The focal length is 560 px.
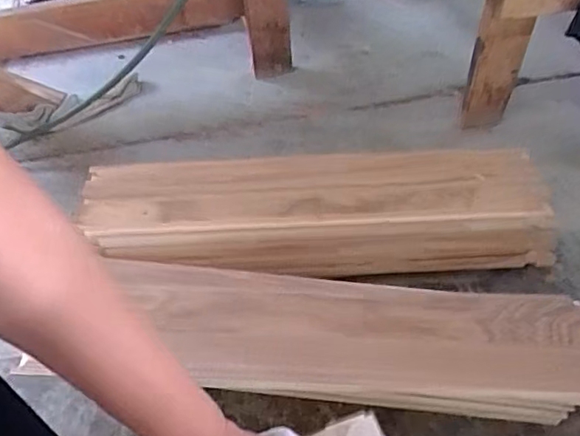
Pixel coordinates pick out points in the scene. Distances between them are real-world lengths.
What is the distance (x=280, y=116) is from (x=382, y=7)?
1.184 ft

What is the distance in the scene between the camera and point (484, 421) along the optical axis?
1.890 ft

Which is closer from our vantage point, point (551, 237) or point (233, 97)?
point (551, 237)

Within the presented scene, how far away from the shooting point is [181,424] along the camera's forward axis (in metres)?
0.31

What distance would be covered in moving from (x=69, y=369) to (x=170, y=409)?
0.193 ft

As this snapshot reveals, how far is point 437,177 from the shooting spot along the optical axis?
2.137ft

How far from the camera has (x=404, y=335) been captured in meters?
0.53

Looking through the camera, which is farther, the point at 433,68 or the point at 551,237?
the point at 433,68

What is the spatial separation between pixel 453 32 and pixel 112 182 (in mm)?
674

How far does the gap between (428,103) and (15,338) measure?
2.526 ft

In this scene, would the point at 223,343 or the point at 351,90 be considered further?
the point at 351,90

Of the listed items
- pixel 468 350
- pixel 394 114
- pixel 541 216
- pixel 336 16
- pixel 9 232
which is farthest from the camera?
pixel 336 16

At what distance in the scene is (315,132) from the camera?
2.911 feet

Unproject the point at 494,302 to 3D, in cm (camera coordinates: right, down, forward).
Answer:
(20.0, 8.3, 54.6)

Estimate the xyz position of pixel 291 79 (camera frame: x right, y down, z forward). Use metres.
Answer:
(0.003, -0.238, 0.963)

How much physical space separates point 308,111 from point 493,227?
1.302ft

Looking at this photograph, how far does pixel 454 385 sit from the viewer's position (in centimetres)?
50.2

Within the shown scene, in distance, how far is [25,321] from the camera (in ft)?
0.93

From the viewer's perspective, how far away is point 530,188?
64.7 centimetres

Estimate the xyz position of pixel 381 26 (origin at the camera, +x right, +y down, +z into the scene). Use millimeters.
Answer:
(170, -355, 1037)

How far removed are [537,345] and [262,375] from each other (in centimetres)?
25.6

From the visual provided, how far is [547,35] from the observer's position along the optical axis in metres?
0.91

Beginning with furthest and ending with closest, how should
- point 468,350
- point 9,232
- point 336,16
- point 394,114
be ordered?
point 336,16 → point 394,114 → point 468,350 → point 9,232
